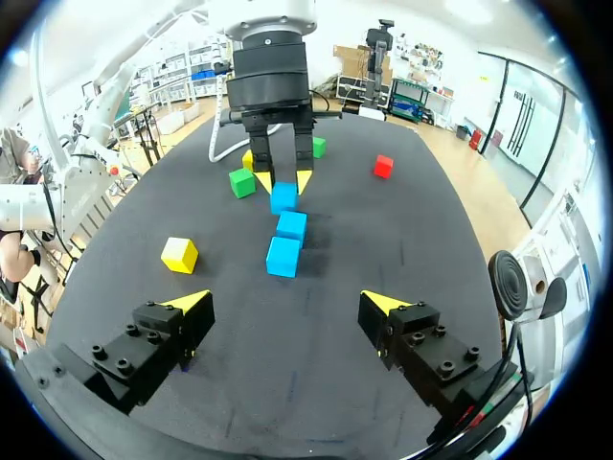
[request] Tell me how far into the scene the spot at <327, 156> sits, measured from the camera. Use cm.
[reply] Roughly 38.6 cm.
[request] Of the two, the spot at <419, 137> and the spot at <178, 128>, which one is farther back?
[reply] I think the spot at <178, 128>.
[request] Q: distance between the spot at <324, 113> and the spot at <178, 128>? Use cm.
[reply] approx 319.2 cm
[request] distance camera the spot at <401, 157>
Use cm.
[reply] Somewhere near 40.9 cm.
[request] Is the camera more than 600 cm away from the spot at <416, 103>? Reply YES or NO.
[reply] NO
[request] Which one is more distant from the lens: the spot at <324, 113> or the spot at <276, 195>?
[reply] The spot at <276, 195> is farther.
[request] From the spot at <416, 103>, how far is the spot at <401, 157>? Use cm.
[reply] approx 393.0 cm
